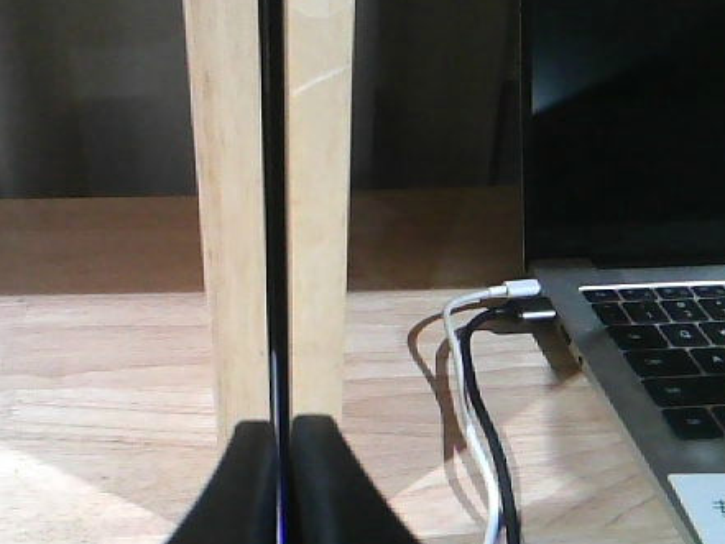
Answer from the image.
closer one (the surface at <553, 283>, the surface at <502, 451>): The surface at <502, 451>.
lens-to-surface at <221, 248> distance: 0.230 m.
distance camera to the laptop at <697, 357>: 0.382 m.
